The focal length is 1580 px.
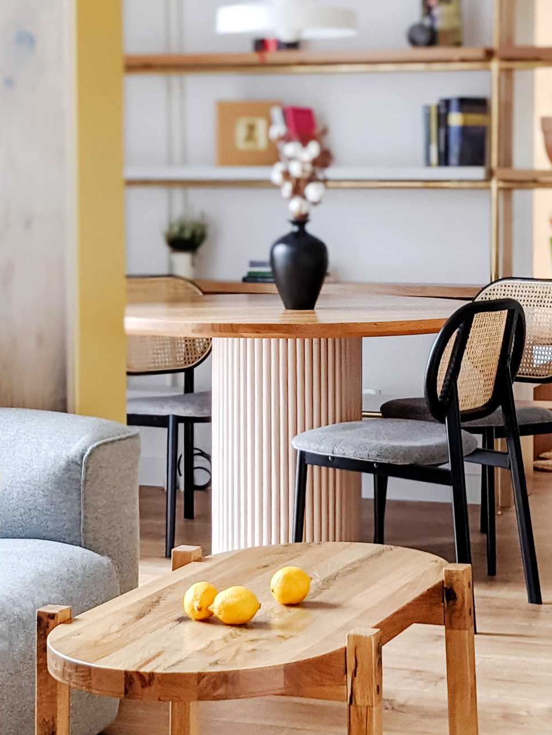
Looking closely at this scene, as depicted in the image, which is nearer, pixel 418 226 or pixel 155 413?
pixel 155 413

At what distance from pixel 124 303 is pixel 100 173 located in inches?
11.2

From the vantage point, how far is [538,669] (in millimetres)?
3522

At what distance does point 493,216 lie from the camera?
6.10 m

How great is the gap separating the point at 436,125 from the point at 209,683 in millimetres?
4410

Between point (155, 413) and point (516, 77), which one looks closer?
point (155, 413)

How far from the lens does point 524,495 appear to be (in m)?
4.22

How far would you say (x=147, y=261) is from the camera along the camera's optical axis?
659 cm

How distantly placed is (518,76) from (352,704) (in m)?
4.60

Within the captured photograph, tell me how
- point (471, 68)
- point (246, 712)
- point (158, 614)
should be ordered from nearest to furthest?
point (158, 614) → point (246, 712) → point (471, 68)

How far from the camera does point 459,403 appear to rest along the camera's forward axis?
4.04 m

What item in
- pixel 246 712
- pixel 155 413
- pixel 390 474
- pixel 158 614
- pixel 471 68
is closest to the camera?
pixel 158 614

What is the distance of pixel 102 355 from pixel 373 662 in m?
1.42

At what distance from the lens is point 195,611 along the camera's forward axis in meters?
2.23

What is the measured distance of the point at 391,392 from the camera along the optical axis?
20.0ft

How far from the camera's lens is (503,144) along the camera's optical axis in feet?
20.4

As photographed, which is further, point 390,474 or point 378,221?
point 378,221

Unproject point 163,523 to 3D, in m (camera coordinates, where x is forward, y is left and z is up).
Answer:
(5.28, 0.38, -0.53)

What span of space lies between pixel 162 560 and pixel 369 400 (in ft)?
5.42

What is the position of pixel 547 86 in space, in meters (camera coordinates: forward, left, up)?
(6.91, -1.19, 1.23)

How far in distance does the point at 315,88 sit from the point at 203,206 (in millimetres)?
669

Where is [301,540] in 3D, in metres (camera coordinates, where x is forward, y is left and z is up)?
(4.29, -0.07, -0.47)

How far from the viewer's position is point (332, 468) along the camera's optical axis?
4.25 meters
